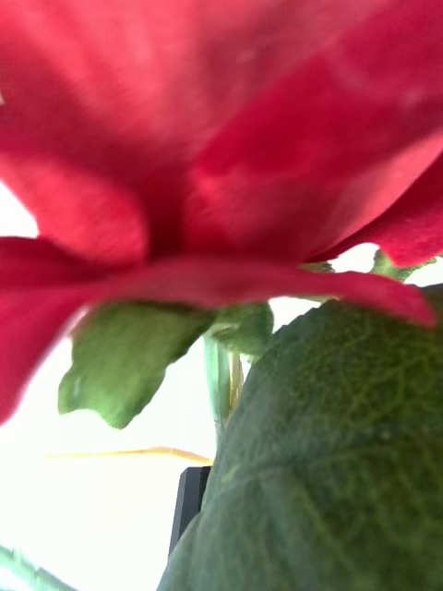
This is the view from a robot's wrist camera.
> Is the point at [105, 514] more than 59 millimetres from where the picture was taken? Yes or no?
Yes
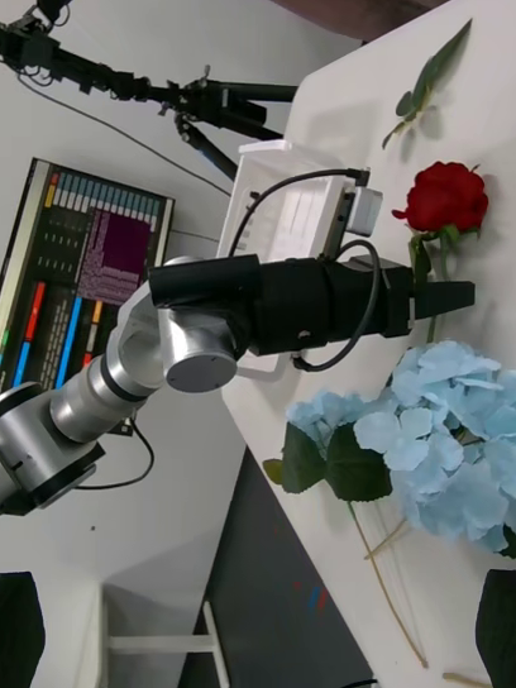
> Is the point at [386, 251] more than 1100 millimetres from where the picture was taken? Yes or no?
No
